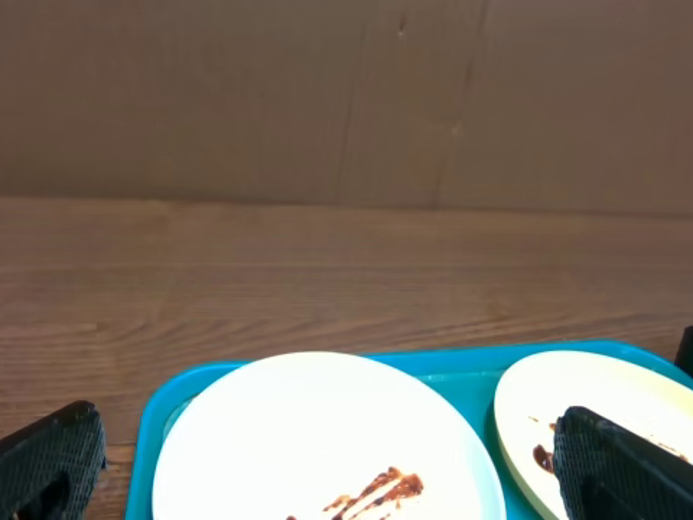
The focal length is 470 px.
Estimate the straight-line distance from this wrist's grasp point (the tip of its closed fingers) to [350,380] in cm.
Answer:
23.6

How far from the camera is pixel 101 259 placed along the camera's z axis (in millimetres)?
450

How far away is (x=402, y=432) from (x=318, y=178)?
1.268 feet

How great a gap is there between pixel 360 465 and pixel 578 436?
213mm

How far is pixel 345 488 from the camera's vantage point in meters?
0.27

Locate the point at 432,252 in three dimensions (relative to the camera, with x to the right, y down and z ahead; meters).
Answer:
(0.100, -0.009, 0.555)

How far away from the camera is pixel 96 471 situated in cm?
9.1

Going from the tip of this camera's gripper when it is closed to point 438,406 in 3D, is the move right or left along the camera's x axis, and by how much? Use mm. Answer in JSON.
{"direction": "right", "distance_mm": 63}

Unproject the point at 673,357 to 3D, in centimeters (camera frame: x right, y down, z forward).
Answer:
(29.6, 8.8, 43.1)

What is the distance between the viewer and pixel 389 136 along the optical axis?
604 millimetres

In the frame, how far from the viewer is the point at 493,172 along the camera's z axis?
662 millimetres

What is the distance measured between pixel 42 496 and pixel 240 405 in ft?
0.75

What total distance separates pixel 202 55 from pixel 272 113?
0.10m

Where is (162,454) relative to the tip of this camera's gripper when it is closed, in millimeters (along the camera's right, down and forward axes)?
(-95, 71, 152)

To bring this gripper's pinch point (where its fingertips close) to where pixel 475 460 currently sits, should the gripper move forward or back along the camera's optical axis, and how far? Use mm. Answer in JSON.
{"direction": "forward", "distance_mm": 180}

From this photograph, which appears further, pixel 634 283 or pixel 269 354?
pixel 634 283

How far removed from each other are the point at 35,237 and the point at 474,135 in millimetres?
534

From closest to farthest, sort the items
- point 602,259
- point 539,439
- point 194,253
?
1. point 539,439
2. point 194,253
3. point 602,259

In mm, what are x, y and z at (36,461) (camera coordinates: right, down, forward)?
(-50, 32, 72)

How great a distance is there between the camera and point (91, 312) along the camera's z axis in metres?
0.38

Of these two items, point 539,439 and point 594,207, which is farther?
point 594,207

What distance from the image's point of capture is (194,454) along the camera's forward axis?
0.26 m

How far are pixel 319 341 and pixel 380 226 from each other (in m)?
0.25

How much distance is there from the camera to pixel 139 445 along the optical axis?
0.862 feet

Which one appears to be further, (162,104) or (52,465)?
(162,104)

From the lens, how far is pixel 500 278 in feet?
1.72

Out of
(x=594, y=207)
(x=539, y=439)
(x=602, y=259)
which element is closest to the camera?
(x=539, y=439)
